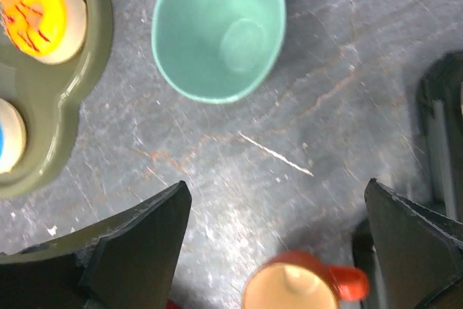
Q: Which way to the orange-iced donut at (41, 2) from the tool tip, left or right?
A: left
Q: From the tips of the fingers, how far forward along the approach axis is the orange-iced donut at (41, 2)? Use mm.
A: about 166 millimeters
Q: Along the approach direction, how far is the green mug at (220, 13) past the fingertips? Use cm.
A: about 15.0 centimeters
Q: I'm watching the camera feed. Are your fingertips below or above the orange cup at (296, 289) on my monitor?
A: above
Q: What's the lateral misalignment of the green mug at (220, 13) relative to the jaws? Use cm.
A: left: 4.3 centimeters
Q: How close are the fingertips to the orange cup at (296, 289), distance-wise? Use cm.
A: about 9.3 centimeters
